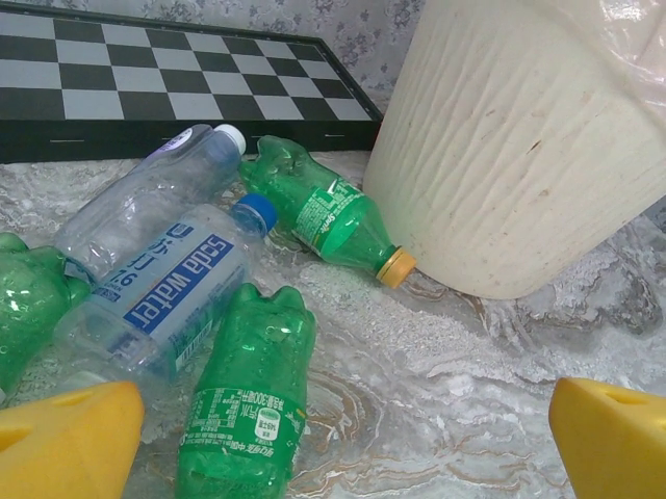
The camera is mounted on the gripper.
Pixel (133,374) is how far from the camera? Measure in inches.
7.7
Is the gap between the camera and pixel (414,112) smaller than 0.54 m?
Yes
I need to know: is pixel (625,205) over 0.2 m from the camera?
Yes
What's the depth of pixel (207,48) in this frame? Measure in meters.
0.430
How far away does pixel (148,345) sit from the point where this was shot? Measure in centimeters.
19.9
